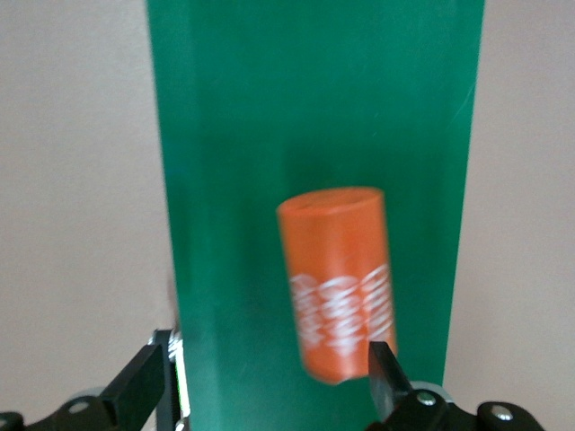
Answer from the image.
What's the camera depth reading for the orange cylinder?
I'd estimate 15.7 centimetres.
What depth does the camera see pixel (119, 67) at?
21.0 centimetres.
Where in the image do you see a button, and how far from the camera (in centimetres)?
This image doesn't seem to have a button in it.
